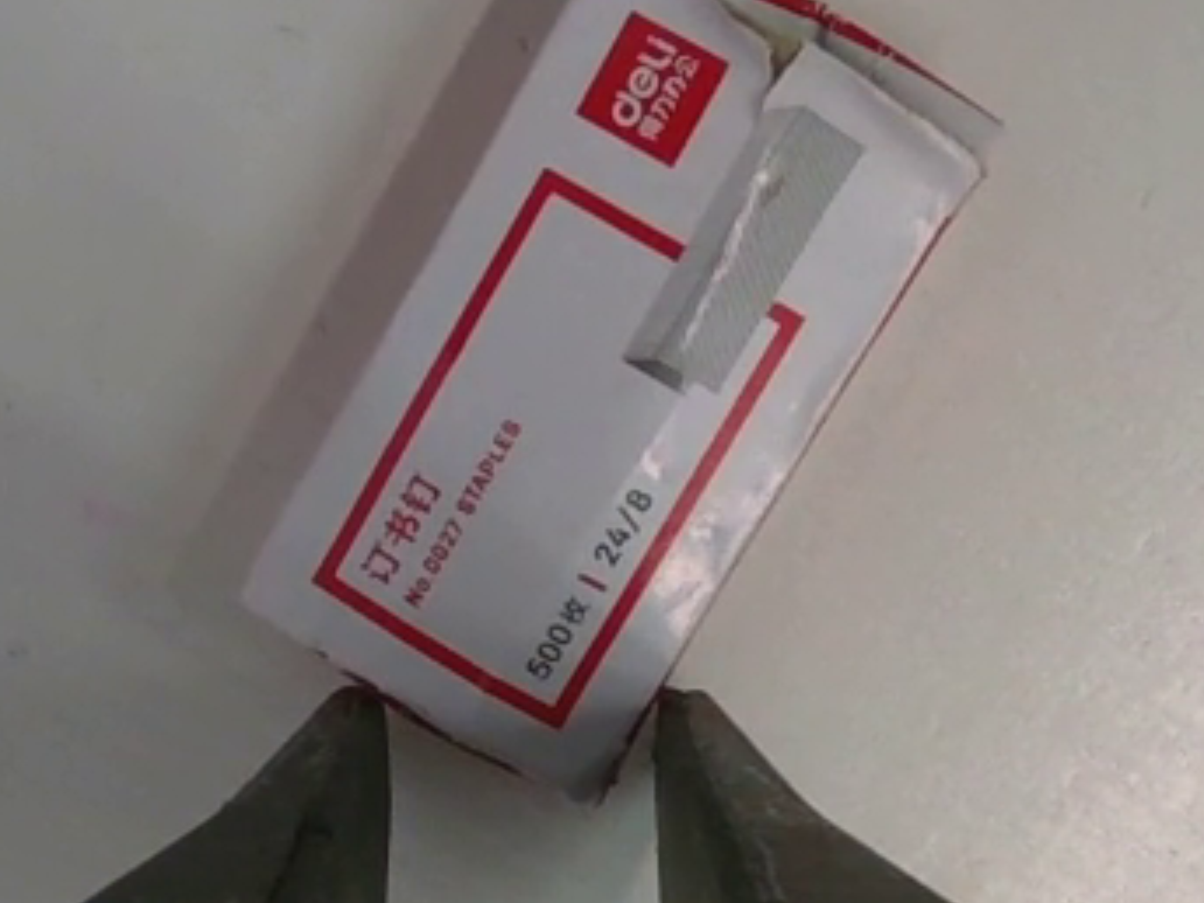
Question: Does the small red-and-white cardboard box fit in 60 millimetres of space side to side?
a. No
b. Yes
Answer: b

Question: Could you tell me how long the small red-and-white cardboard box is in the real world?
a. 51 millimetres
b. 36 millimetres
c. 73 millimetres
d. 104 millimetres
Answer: c

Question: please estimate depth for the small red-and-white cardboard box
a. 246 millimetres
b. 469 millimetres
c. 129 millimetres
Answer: c

